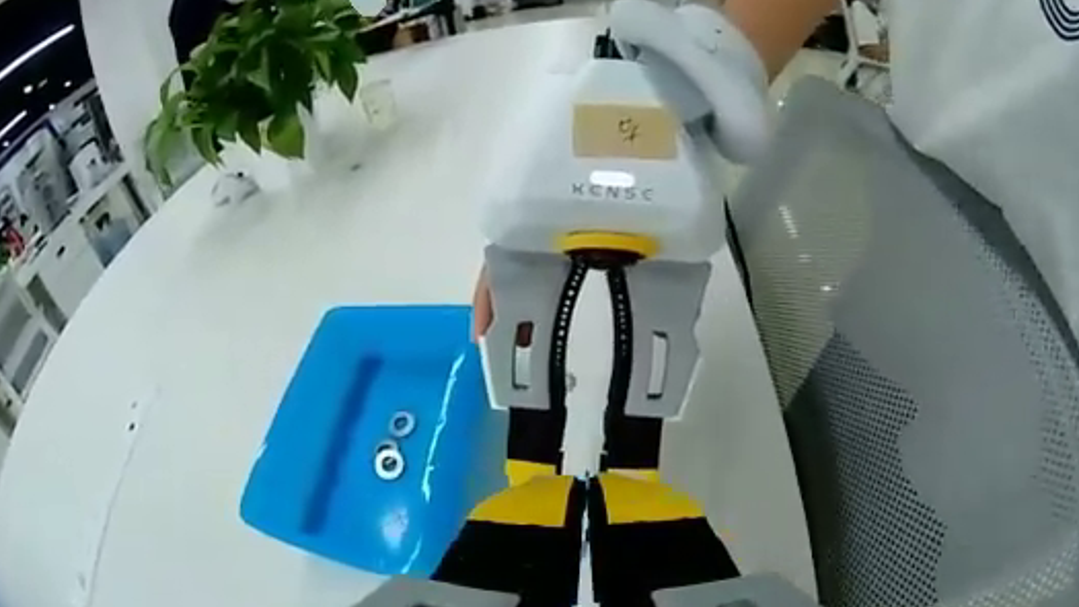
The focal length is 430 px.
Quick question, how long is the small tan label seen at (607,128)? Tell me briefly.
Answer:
About 2.6 cm.
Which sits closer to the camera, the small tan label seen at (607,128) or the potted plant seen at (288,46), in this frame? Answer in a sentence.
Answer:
Pretty sure it's the small tan label.
